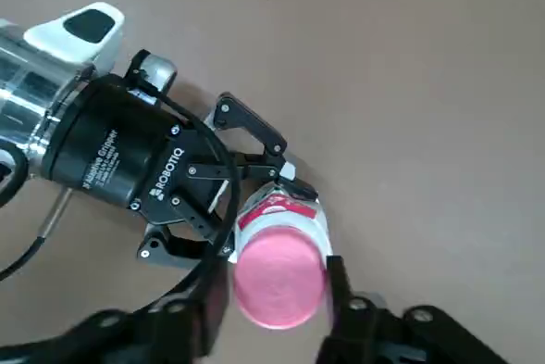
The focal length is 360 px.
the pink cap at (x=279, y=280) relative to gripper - 0.1 centimetres right, 0.2 centimetres down and 0.4 centimetres back.
